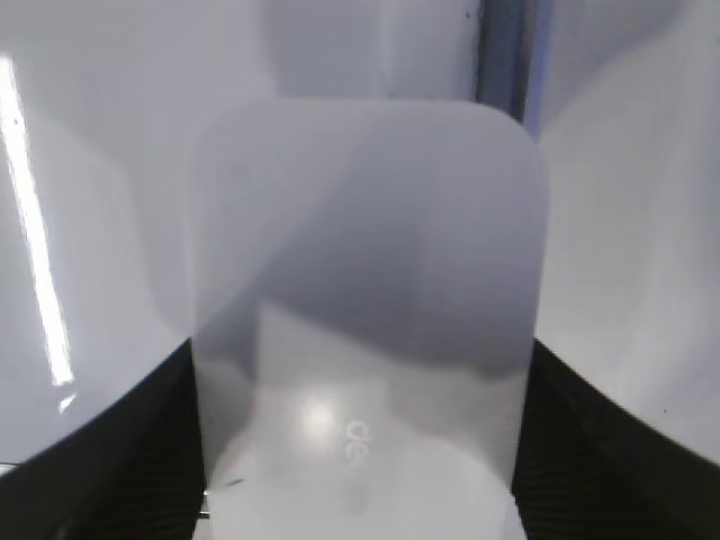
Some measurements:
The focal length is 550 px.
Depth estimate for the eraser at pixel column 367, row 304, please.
Around 9.3 centimeters
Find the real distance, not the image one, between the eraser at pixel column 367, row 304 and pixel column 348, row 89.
Around 8.2 centimeters
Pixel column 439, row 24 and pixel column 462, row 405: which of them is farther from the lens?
Pixel column 439, row 24
